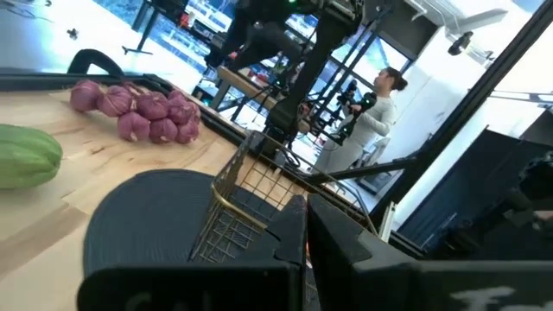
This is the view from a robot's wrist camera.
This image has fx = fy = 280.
sideways move needed to align with the cucumber? I need it in centimeters. Answer in a sentence.
Centering the tool tip on the cucumber calls for a sideways translation of 23.7 cm to the left.
Along the gripper's pointing direction, how far is the fingertip plane from the cucumber? I need it in centimeters. Answer in a sentence.
The along-axis distance from the fingertips to the cucumber works out to 14.2 cm.
